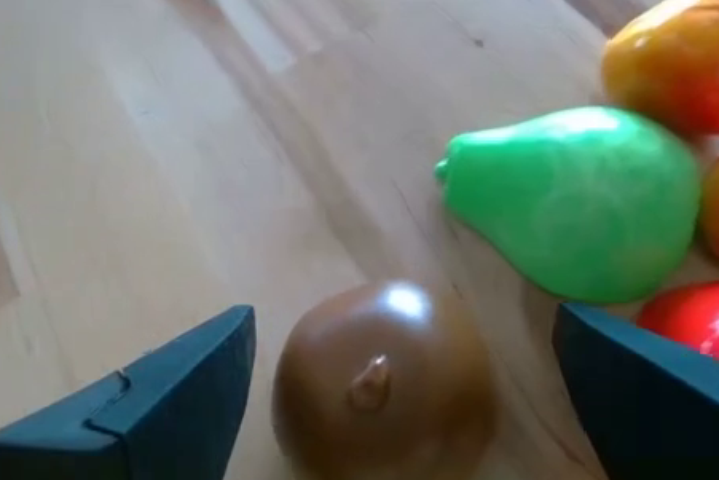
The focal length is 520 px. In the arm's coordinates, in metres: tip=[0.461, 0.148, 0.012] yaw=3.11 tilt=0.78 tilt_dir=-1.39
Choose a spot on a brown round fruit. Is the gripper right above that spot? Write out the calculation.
Brown round fruit: pixel (380, 391)
Going straight down, the gripper lands at: (416, 319)
Offset right in the image: about -0.005 m
Offset up in the image: about -0.016 m
Image right, in the arm's axes = (cos(yaw), sin(yaw)) = (cos(3.11), sin(3.11)) = (-1.000, 0.032)
Image up, in the arm's axes = (-sin(yaw), cos(yaw)) = (-0.032, -1.000)
Move = offset right * image right + offset up * image up = -0.005 * (-1.000, 0.032) + (-0.016) * (-0.032, -1.000) = (0.006, 0.016) m
Goal = tip + move = (0.461, 0.148) + (0.006, 0.016) = (0.467, 0.164) m
Length of the move = sqrt(0.006^2 + 0.016^2) = 0.017 m
Lined up (within 0.02 m)? 0.017 < 0.02, so yes
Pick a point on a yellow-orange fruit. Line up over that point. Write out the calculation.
Yellow-orange fruit: pixel (676, 61)
Going straight down, the gripper lands at: (416, 319)
Offset right in the image: about 0.061 m
Offset up in the image: about 0.056 m
Image right, in the arm's axes = (cos(yaw), sin(yaw)) = (cos(3.11), sin(3.11)) = (-1.000, 0.032)
Image up, in the arm's axes = (-sin(yaw), cos(yaw)) = (-0.032, -1.000)
Move = offset right * image right + offset up * image up = 0.061 * (-1.000, 0.032) + 0.056 * (-0.032, -1.000) = (-0.063, -0.054) m
Goal = tip + move = (0.461, 0.148) + (-0.063, -0.054) = (0.398, 0.094) m
Length of the move = sqrt((-0.063)^2 + (-0.054)^2) = 0.083 m
Lined up before the move (within 0.02 m)? 0.083 >= 0.02, so no
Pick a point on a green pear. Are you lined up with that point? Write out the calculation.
Green pear: pixel (579, 201)
Going straight down, the gripper lands at: (416, 319)
Offset right in the image: about 0.036 m
Offset up in the image: about 0.023 m
Image right, in the arm's axes = (cos(yaw), sin(yaw)) = (cos(3.11), sin(3.11)) = (-1.000, 0.032)
Image up, in the arm's axes = (-sin(yaw), cos(yaw)) = (-0.032, -1.000)
Move = offset right * image right + offset up * image up = 0.036 * (-1.000, 0.032) + 0.023 * (-0.032, -1.000) = (-0.037, -0.022) m
Goal = tip + move = (0.461, 0.148) + (-0.037, -0.022) = (0.424, 0.126) m
Length of the move = sqrt((-0.037)^2 + (-0.022)^2) = 0.043 m
Lined up (within 0.02 m)? 0.043 >= 0.02, so no
